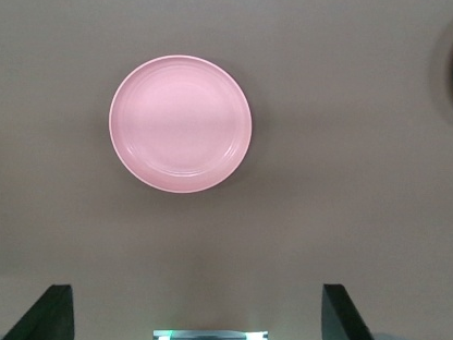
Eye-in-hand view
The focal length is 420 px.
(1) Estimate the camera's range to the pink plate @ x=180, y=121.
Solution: Looks like 605 mm.
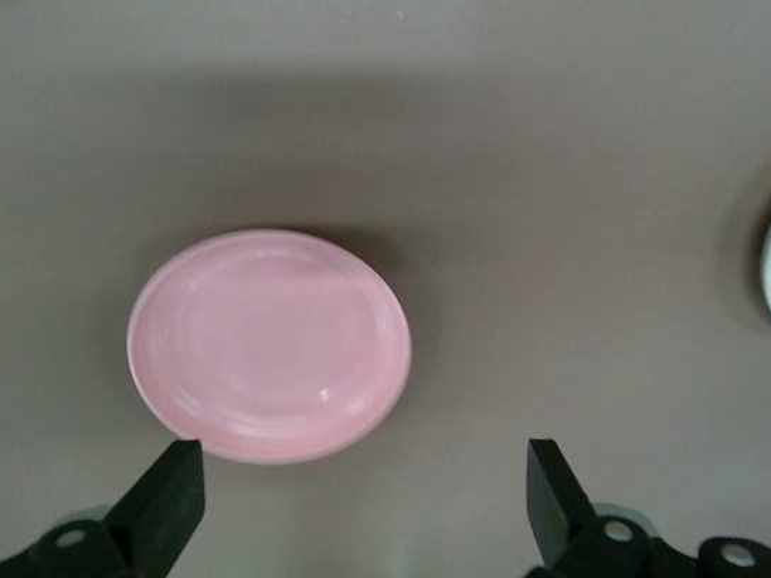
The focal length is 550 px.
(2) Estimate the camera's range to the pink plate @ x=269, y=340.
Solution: Looks like 413 mm.
